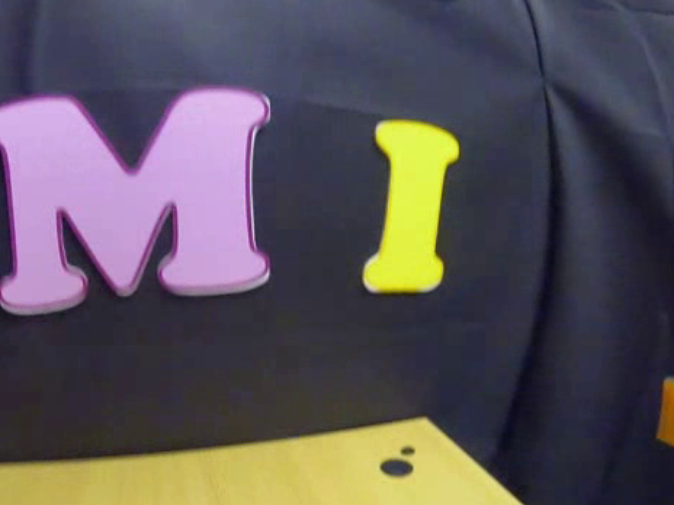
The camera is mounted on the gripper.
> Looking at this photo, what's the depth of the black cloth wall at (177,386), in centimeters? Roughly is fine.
Roughly 63 cm.
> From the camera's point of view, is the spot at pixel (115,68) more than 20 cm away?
yep
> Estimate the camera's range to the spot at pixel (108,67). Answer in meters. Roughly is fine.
About 0.52 m from the camera.
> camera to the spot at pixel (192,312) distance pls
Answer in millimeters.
Maybe 613 mm.
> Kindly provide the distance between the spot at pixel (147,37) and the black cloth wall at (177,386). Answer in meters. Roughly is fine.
That's roughly 0.58 m.
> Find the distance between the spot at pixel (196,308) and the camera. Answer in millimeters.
Approximately 614 mm.
